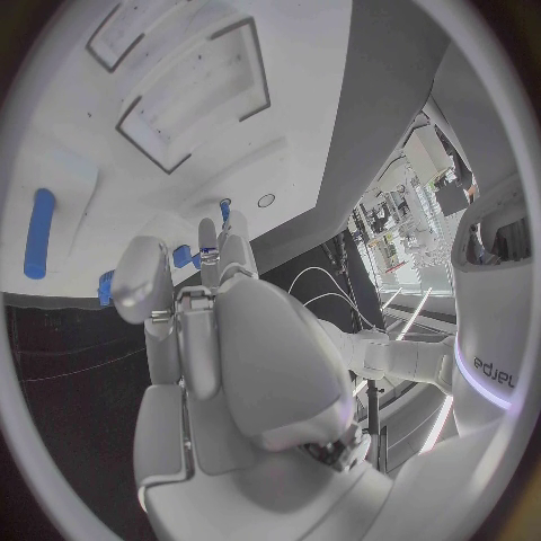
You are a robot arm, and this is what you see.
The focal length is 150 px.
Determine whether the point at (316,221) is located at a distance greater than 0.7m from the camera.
No

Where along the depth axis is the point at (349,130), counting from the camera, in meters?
0.121m

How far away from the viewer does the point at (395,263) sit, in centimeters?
270.4cm

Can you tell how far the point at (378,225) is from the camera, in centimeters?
272.8cm

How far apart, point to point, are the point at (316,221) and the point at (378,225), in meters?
3.420m

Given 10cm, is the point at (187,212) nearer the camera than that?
No

